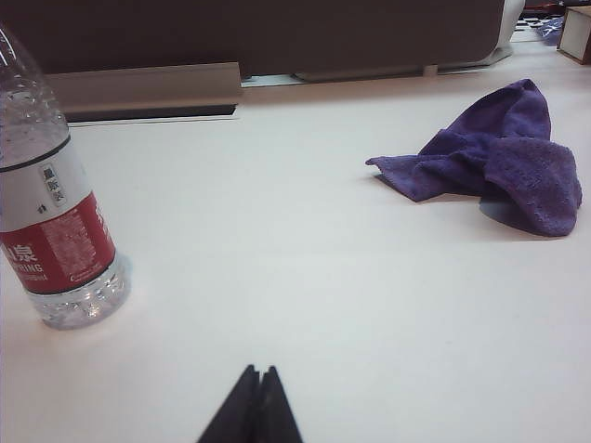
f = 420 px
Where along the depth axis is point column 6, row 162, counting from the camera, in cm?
23.2 cm.
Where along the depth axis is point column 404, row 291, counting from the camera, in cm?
30.4 cm.
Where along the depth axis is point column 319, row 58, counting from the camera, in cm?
70.8 cm.
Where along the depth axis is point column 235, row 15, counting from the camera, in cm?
67.2 cm.
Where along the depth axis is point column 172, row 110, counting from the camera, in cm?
68.3 cm.
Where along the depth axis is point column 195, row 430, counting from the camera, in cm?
23.1 cm.
